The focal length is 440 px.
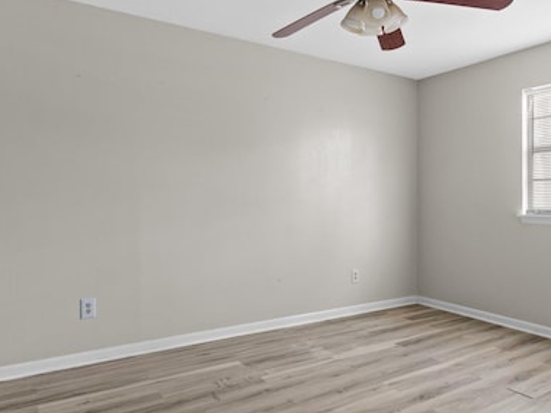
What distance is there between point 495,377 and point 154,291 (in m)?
2.29

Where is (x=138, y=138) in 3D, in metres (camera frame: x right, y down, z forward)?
(-0.96, -0.47, 3.06)

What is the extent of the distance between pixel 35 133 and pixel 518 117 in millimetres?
3720

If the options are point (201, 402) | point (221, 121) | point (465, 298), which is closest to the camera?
point (201, 402)

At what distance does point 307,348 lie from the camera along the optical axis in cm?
321

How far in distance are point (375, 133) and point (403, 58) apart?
735 millimetres

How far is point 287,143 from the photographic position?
374 cm

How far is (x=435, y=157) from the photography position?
14.6 ft

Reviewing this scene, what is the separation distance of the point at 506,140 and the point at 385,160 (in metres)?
1.08

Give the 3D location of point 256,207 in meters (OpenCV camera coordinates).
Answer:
(-0.15, 0.00, 3.58)

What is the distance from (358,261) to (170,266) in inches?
73.0

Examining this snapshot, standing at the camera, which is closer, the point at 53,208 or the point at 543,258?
the point at 53,208

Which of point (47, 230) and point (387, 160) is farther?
point (387, 160)

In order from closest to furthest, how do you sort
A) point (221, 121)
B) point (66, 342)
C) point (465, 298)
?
point (66, 342) → point (221, 121) → point (465, 298)

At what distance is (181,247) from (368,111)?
7.45 feet

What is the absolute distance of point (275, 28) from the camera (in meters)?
3.24

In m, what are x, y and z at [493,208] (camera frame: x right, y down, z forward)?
(1.96, 0.02, 3.95)

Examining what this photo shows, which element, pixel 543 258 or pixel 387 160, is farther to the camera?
pixel 387 160

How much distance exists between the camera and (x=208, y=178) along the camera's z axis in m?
3.35

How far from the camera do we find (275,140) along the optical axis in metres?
3.67

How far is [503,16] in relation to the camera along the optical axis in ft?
9.86

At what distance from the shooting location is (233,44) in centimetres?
345

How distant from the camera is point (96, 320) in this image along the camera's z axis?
9.58 ft
